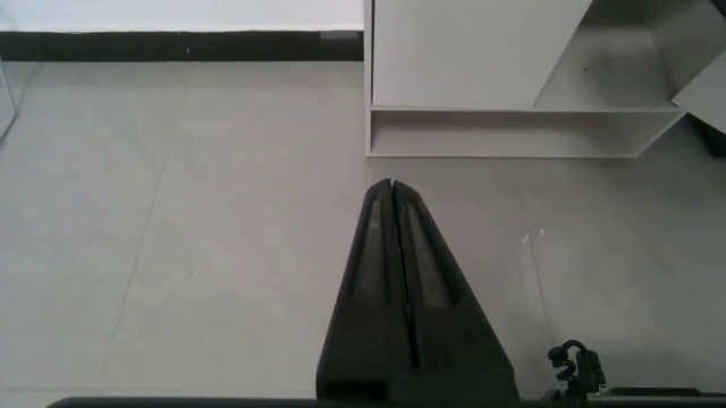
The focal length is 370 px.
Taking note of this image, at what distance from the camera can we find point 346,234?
647mm

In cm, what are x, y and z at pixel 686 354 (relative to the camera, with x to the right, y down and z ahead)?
(50.7, 22.1, 56.3)

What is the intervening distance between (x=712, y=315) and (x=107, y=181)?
1.078 m

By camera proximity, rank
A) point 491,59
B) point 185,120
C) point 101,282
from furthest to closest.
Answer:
point 185,120 → point 101,282 → point 491,59

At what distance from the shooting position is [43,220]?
26.04 inches

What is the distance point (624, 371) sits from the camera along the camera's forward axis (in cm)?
55.2

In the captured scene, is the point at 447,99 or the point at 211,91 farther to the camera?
the point at 211,91

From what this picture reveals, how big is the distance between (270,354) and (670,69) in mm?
794

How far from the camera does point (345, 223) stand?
65.8 centimetres

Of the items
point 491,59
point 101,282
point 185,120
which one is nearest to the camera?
point 491,59

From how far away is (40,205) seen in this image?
2.214 feet

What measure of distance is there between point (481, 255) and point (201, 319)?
0.470 m

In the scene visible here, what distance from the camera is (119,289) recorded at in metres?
0.601

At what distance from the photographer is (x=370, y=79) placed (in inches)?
21.22

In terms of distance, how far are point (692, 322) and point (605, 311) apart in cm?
13.7

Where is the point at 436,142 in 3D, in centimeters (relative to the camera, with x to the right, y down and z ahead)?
(14.9, -13.2, 71.3)

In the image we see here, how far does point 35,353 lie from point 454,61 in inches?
29.66

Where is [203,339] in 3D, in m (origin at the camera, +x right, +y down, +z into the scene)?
(-0.238, 0.198, 0.565)

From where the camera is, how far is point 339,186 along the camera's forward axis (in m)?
0.694

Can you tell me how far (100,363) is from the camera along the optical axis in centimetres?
55.3

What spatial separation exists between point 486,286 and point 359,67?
540 millimetres

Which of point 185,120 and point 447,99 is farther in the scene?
point 185,120

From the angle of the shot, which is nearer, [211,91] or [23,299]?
[23,299]
